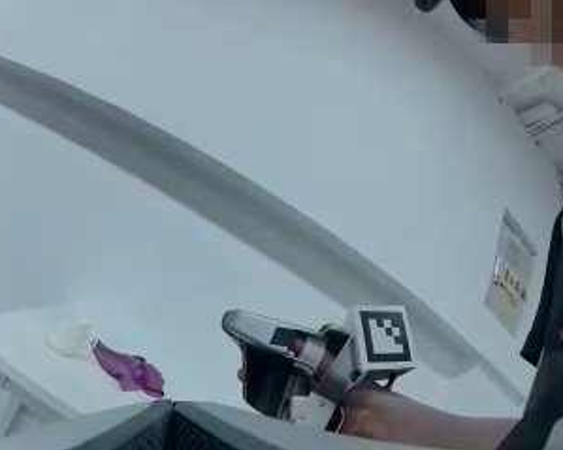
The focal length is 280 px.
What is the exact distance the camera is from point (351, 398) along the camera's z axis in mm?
256

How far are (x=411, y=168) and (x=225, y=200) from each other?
0.804 m

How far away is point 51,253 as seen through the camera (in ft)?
2.638

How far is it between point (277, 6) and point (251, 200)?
3.143 ft

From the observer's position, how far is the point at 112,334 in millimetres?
836

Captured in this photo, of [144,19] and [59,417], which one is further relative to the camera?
[144,19]

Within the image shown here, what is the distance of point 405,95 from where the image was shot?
4.551ft

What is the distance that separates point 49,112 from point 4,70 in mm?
343

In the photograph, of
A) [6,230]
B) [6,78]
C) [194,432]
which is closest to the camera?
[194,432]

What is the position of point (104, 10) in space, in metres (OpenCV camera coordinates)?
(-0.659, -0.980, 0.943)

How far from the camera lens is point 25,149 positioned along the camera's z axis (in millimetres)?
833

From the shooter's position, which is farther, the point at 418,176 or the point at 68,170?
the point at 418,176

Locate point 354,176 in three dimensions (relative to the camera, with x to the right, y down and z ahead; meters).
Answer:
(0.281, -0.185, 1.154)

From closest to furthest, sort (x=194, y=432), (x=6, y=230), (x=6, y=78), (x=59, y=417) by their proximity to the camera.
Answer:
(x=194, y=432)
(x=59, y=417)
(x=6, y=230)
(x=6, y=78)

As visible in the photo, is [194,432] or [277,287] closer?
[194,432]

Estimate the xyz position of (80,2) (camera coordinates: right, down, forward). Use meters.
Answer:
(-0.775, -1.058, 0.911)

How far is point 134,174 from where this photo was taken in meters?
0.990

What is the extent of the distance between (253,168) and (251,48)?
55.5 cm

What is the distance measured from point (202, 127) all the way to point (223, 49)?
0.388 metres

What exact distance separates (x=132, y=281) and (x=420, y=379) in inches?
53.83

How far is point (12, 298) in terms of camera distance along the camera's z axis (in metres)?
0.704

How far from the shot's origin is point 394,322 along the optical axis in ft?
0.956

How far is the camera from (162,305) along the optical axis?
3.052 feet
